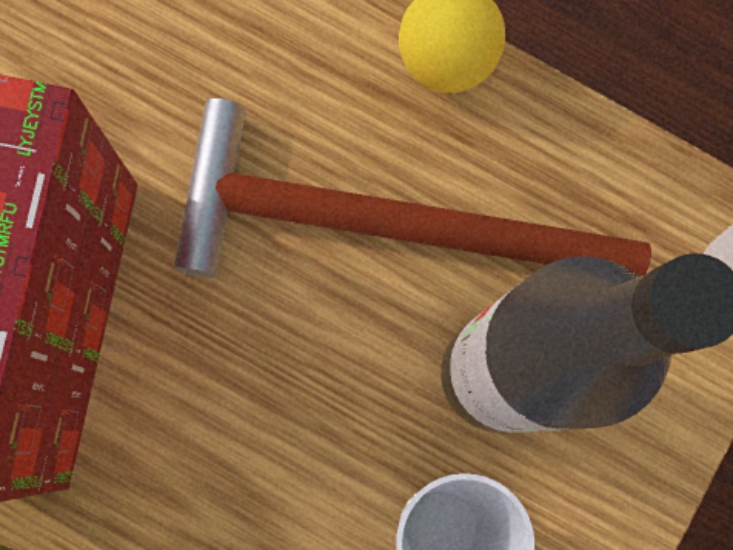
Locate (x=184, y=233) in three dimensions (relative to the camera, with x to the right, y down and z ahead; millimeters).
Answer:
(-114, -26, 563)

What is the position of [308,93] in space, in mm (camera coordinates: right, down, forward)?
(-39, -120, 608)

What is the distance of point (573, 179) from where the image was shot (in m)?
0.608

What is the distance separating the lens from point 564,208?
60.4cm

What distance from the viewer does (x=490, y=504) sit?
51.3 cm

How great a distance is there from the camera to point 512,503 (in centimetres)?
47.3

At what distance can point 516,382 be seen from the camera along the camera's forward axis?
1.282ft

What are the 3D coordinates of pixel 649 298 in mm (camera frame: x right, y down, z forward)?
(89, 7, 286)

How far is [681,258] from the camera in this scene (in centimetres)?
28.8

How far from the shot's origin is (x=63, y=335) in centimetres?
48.4

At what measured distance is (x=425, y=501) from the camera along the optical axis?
559 millimetres

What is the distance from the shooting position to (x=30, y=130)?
42.6cm

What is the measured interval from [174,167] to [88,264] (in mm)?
112
